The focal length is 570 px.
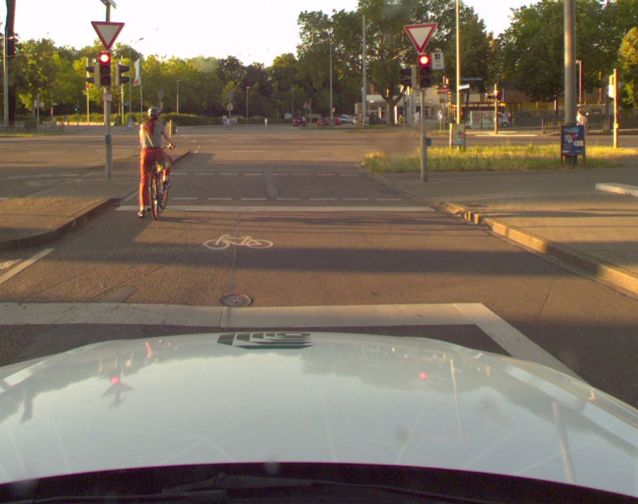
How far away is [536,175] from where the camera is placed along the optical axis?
15.3 meters

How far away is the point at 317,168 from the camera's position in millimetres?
17740

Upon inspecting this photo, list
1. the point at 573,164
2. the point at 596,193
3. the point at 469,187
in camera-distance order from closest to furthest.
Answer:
1. the point at 596,193
2. the point at 469,187
3. the point at 573,164

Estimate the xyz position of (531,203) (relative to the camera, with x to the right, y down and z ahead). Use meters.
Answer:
(3.51, -0.86, 10.09)

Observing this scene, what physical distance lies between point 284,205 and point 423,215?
245cm

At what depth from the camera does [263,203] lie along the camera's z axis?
10.7 m

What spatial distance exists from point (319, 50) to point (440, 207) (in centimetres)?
5640

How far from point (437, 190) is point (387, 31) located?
2335 inches

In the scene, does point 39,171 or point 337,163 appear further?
point 337,163

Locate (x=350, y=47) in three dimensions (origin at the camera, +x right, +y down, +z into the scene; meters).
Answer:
(3.54, -22.28, 61.02)

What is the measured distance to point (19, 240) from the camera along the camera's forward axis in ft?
22.1

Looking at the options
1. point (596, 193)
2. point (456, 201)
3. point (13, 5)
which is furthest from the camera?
point (13, 5)

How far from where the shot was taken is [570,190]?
1166 centimetres

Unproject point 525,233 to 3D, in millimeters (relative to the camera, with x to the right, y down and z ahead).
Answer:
(2565, -288, 7698)

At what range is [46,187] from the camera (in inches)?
497

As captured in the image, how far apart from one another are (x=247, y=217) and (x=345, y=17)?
199 feet

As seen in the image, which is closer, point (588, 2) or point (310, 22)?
point (310, 22)

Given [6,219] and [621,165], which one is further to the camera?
[621,165]

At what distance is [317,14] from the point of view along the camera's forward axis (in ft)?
212

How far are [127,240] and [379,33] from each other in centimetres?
6486

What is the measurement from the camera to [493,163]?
56.8ft

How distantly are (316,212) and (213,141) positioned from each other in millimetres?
22916

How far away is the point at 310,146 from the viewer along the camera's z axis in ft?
90.0
